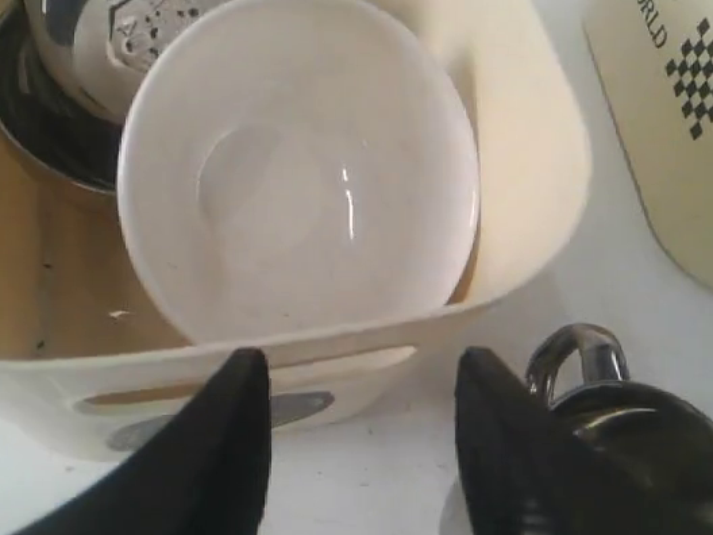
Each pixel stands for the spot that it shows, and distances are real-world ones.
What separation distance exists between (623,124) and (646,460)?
0.205m

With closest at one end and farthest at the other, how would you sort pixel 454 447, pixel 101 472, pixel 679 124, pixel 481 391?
1. pixel 481 391
2. pixel 101 472
3. pixel 454 447
4. pixel 679 124

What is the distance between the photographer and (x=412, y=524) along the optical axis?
0.854 ft

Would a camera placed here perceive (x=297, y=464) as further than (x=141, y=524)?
Yes

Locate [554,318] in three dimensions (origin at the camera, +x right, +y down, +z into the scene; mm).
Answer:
(94, 24, 318)

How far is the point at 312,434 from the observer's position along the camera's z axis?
26.7cm

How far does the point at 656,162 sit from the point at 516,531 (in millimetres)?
303

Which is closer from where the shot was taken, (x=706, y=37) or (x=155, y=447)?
(x=155, y=447)

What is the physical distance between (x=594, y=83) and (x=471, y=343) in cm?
19.9

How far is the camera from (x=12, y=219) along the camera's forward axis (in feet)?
0.854

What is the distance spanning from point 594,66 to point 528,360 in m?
0.206

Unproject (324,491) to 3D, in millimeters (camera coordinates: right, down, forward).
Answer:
(-12, 84, 259)

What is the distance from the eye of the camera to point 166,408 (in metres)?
0.171

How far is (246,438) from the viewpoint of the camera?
0.098 metres

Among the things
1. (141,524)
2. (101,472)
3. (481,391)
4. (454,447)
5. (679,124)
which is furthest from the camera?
(679,124)

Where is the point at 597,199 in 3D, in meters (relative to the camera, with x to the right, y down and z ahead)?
(0.131, -0.037, 0.360)

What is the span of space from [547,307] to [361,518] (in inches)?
5.20

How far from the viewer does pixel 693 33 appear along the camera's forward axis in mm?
304

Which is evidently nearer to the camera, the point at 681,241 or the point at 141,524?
the point at 141,524

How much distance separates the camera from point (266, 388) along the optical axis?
0.111 m

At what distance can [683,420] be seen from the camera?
228 millimetres

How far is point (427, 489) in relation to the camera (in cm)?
26.8
